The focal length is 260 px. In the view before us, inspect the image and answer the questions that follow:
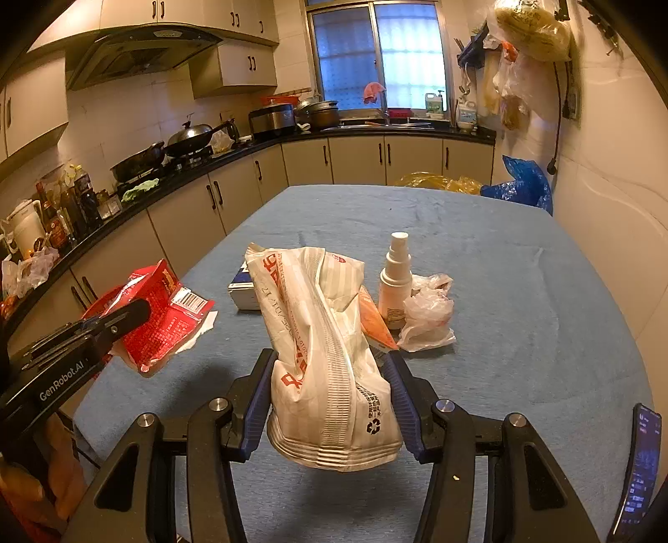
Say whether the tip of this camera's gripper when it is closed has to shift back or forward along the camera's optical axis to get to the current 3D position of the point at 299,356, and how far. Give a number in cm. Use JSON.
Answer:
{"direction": "back", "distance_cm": 3.1}

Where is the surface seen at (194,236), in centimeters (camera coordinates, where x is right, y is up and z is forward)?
(-62.2, 23.8, 104.5)

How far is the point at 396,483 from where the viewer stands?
131 mm

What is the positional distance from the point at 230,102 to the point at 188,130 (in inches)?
33.02

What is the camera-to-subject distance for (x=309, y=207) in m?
0.52

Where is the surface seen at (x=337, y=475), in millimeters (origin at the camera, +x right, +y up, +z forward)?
(6, -130, 142)

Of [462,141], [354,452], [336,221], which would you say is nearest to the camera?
[354,452]

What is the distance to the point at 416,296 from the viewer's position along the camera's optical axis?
0.22m

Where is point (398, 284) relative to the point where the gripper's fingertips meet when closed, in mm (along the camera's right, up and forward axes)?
(58, 39, 83)

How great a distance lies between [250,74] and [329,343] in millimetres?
2160

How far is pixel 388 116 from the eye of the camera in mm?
1604

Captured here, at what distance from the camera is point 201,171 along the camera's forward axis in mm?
999

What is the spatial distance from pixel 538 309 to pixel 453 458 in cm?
28.7

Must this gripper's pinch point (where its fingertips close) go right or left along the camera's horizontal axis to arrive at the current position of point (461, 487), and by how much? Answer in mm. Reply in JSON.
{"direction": "right", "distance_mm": 30}

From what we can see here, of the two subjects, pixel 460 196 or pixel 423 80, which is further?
pixel 423 80

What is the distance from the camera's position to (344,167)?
1571 mm

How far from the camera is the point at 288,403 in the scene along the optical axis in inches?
3.29

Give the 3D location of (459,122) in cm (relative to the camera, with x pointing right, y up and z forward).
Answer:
(93.2, 118.1, 136.2)

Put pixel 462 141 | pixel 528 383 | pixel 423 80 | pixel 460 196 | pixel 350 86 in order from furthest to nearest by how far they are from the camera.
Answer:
pixel 350 86, pixel 423 80, pixel 462 141, pixel 460 196, pixel 528 383

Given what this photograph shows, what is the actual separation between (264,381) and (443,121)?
2135mm

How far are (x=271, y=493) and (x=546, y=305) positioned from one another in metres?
0.35

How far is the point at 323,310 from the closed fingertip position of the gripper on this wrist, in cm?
3.4

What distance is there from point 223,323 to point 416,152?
1.54m

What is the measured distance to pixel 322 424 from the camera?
8.1 centimetres

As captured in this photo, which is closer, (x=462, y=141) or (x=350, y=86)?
(x=462, y=141)

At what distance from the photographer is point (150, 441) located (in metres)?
0.05

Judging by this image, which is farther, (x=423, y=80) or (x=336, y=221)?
(x=423, y=80)
